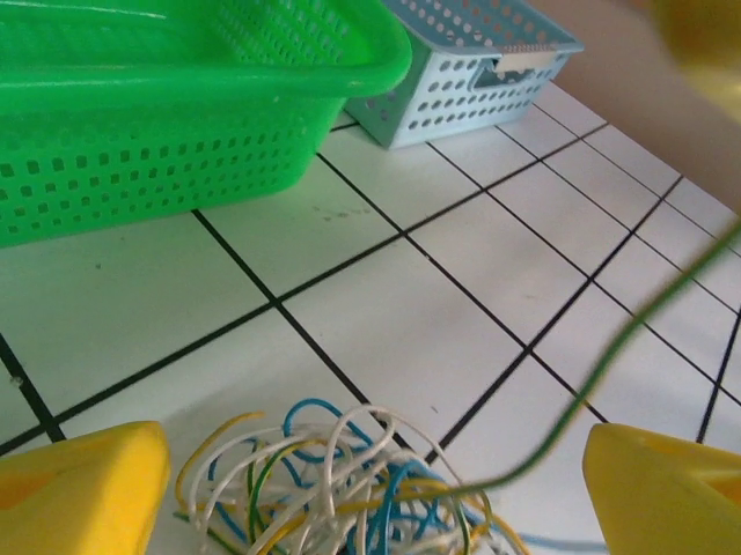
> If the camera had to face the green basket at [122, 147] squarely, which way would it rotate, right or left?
left
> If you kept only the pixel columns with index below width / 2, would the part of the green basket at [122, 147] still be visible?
yes
